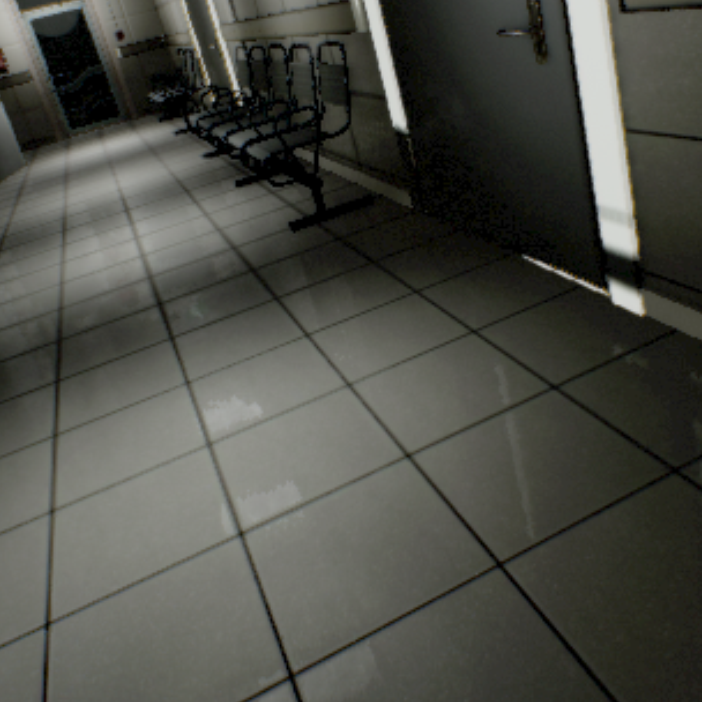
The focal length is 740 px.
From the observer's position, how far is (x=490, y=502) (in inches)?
75.3

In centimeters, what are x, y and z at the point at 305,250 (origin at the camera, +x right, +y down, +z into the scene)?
(-24, -57, 397)

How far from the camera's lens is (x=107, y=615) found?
1938 mm

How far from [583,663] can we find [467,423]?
2.76ft

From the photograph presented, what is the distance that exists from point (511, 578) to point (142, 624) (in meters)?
0.87

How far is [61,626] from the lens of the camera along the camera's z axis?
6.39 ft

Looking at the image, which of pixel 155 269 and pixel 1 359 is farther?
pixel 155 269

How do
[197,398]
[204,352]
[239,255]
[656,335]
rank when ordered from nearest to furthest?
1. [656,335]
2. [197,398]
3. [204,352]
4. [239,255]

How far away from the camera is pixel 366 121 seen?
171 inches

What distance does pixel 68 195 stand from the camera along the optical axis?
726 centimetres

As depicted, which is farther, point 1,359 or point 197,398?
point 1,359

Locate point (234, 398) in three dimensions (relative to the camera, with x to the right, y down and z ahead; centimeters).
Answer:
(-42, 15, 273)

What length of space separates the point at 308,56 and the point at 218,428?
10.8ft

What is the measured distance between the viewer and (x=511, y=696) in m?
1.46

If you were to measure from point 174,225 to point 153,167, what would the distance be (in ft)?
8.76

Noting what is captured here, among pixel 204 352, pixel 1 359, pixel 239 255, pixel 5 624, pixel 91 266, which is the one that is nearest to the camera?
pixel 5 624

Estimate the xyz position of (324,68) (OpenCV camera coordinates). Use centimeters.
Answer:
(-17, -180, 447)

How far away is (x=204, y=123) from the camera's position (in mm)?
6178

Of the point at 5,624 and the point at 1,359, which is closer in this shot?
the point at 5,624

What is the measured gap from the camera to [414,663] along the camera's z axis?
1578 millimetres

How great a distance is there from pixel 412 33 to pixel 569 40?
46.6 inches

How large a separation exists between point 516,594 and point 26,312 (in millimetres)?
3448

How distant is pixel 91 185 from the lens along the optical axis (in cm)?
741
